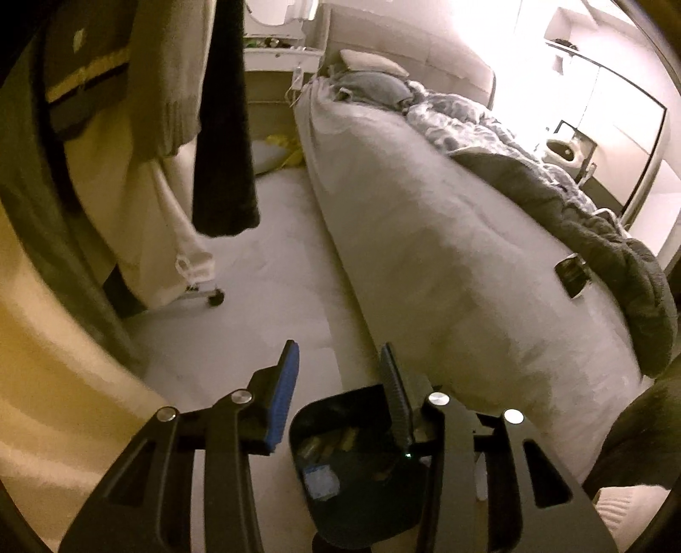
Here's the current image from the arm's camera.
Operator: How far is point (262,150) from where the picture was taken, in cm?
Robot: 121.9 centimeters.
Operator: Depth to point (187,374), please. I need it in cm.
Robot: 54.9 centimeters.
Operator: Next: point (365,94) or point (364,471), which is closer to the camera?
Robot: Point (364,471).
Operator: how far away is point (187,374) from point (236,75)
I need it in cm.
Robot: 65.3 centimeters.
